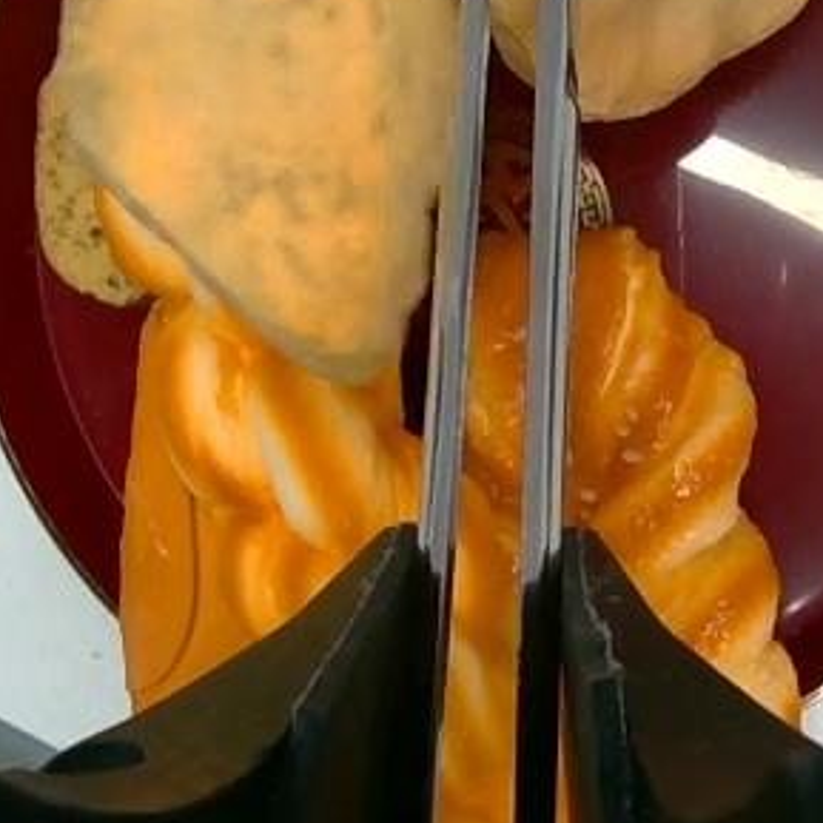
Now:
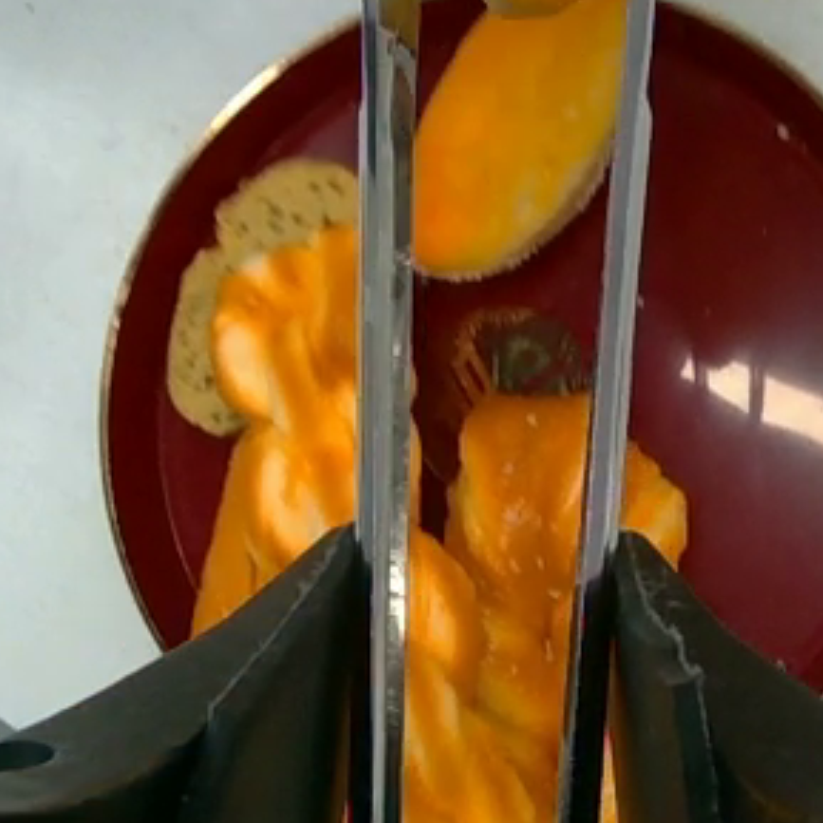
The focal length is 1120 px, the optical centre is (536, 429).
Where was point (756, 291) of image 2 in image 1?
[818, 61]
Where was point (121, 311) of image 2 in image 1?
out of view
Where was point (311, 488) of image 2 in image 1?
[257, 384]
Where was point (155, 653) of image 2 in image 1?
[80, 577]
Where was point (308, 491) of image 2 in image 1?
[254, 388]
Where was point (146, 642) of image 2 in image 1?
[67, 564]
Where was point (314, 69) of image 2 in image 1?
out of view
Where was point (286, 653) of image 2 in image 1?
on the gripper
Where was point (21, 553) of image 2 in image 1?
out of view
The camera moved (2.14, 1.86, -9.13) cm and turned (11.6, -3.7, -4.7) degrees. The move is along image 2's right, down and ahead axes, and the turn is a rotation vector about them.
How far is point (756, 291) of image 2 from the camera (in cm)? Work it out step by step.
In image 1: (818, 61)
Lens distortion: small
Corrected for the turn = (818, 61) rotated by (-11.6, 3.7, 4.7) degrees = (902, 321)
Disparity in x = 902 - 756 = 146 px
Pixels from centre = 902 - 536 = 366 px
Depth = (focal length * move right - pixels from centre * move ahead) / disparity = (1120 * 2.14 - 366 * (-9.13)) / 146 = (2396.8 - (-3341.58)) / 146 = 5738.38 / 146 = 39.3 cm
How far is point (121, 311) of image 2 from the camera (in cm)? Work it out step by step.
In image 1: out of view, so can't triangulate
Estimated depth ~ 42.2 cm
